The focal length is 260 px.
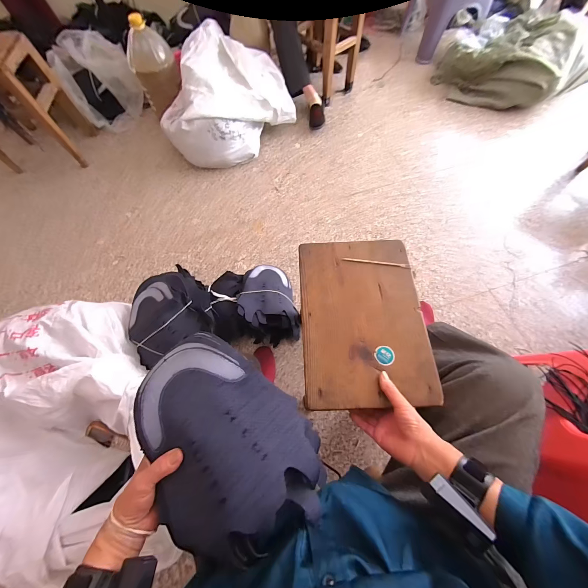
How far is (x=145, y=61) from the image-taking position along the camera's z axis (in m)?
1.122

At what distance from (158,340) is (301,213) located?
29.28 inches

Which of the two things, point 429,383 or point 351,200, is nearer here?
point 429,383

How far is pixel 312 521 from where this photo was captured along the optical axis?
0.319 metres

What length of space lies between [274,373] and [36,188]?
137.7 cm

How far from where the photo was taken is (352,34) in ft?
4.051

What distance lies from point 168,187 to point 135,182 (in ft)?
0.550

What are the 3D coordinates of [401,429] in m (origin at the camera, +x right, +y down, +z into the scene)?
(0.159, 0.202, 0.382)

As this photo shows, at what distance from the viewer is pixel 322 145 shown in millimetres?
1275

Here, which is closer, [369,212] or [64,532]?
[64,532]

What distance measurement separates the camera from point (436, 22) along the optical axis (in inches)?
56.10

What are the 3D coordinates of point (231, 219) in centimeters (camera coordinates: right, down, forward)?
(-26.7, -31.8, 110.4)

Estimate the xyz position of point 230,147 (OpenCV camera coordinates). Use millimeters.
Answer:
(-284, -651, 1143)

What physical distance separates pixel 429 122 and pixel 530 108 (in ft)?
1.703

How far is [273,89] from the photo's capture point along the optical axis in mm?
1219

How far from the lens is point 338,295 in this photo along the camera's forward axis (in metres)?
0.512

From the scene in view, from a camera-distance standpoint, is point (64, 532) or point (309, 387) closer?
point (309, 387)

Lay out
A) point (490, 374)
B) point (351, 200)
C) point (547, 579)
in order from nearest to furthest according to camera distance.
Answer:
point (547, 579) < point (490, 374) < point (351, 200)

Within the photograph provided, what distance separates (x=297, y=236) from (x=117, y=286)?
0.728m

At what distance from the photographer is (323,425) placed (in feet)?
2.578

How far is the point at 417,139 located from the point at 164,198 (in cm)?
125.4

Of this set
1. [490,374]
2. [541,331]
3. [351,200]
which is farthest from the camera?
[351,200]

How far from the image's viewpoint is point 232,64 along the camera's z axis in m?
1.159
